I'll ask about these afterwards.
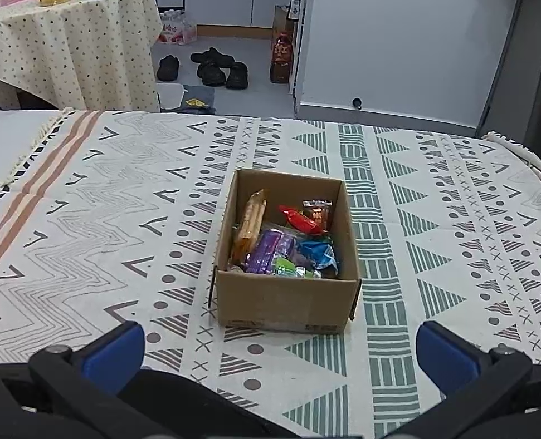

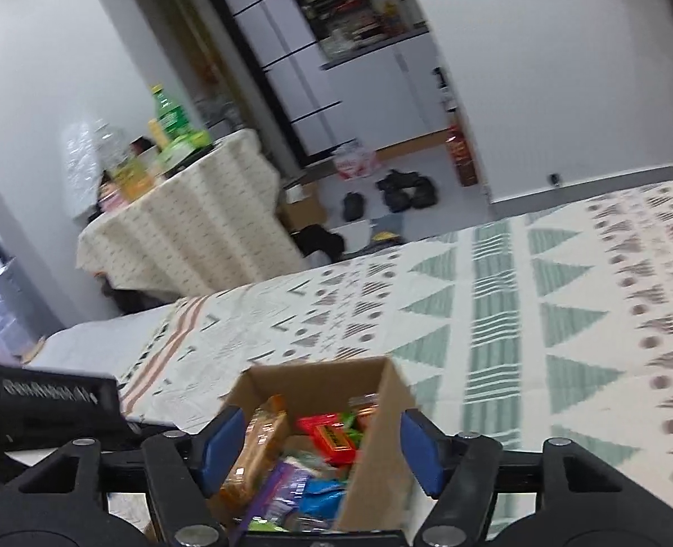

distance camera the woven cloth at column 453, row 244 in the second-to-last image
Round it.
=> Roughly 0.63 m.
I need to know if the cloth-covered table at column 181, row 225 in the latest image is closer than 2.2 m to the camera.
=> Yes.
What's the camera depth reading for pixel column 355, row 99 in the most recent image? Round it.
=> Roughly 2.62 m.
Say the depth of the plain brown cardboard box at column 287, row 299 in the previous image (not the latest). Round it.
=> It's roughly 0.44 m from the lens.
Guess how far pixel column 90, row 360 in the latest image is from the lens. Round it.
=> I'd estimate 0.86 m.
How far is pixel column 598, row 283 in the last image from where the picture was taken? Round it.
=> Roughly 0.40 m.
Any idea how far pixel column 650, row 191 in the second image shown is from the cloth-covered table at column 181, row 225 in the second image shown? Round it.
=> Just about 0.94 m.
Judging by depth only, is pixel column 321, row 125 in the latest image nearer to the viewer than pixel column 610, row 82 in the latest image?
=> No.
